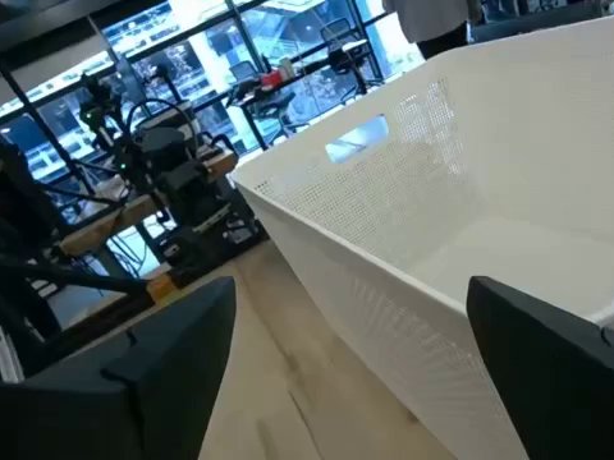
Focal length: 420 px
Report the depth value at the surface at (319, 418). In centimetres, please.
39.1
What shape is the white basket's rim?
Rectangular
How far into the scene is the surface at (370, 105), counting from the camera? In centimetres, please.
46.5
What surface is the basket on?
It is on a light wooden tabletop.
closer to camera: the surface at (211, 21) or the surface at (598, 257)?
surface at (598, 257)
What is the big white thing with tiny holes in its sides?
A plastic basket
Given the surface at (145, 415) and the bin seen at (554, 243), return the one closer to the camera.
surface at (145, 415)
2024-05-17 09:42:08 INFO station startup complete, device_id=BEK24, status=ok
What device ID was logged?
BEK24
